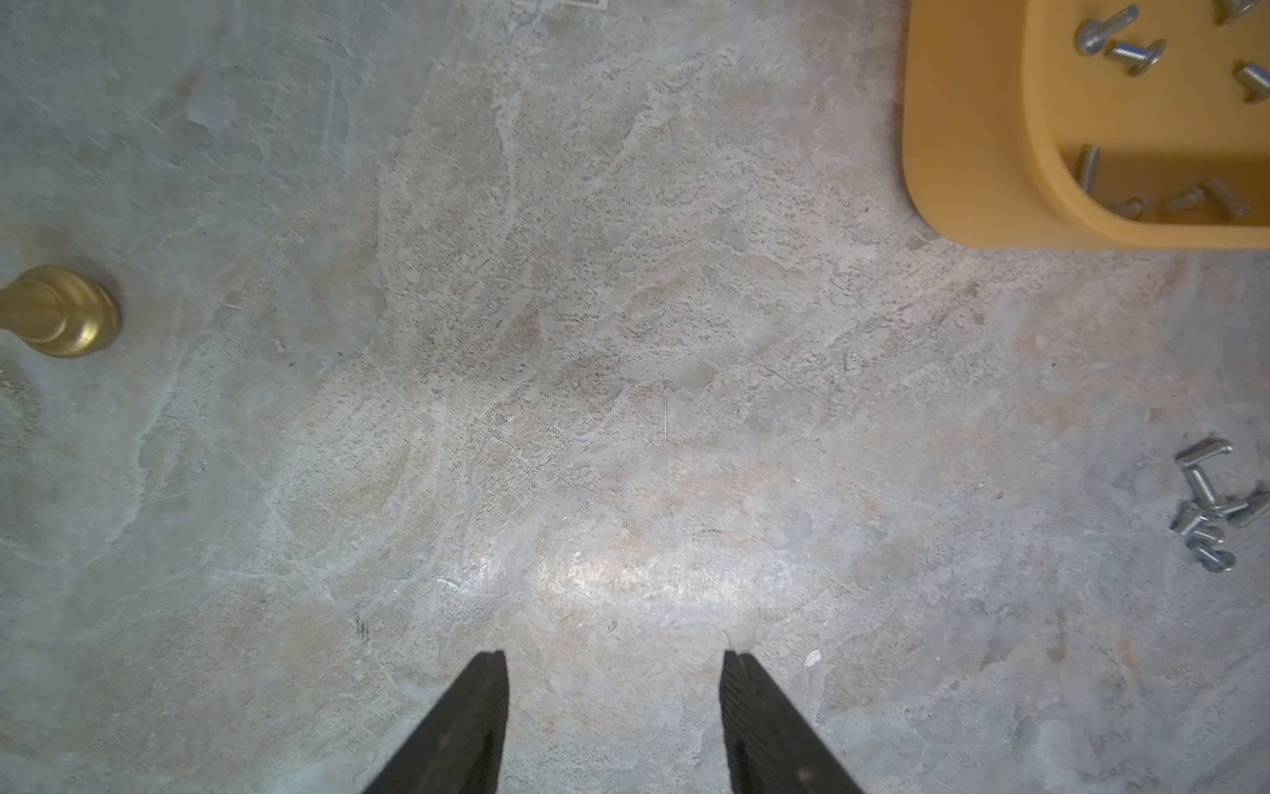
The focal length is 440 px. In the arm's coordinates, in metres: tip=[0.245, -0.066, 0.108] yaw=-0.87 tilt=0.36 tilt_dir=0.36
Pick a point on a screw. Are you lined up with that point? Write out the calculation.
Screw: pixel (1095, 31)
Spot straight below the gripper: (590, 509)
Gap right in the image: about 0.203 m
Gap up in the image: about 0.181 m
Image right, in the arm's axes = (cos(yaw), sin(yaw)) = (cos(-0.87), sin(-0.87)) = (0.645, -0.764)
Image up, in the arm's axes = (-sin(yaw), cos(yaw)) = (0.764, 0.645)
Move = gap right * image right + gap up * image up = 0.203 * (0.645, -0.764) + 0.181 * (0.764, 0.645) = (0.269, -0.038) m
Goal = tip + move = (0.245, -0.066) + (0.269, -0.038) = (0.514, -0.104) m
Length of the move = sqrt(0.269^2 + (-0.038)^2) = 0.272 m
Lined up (within 0.02 m)? 0.272 >= 0.02, so no
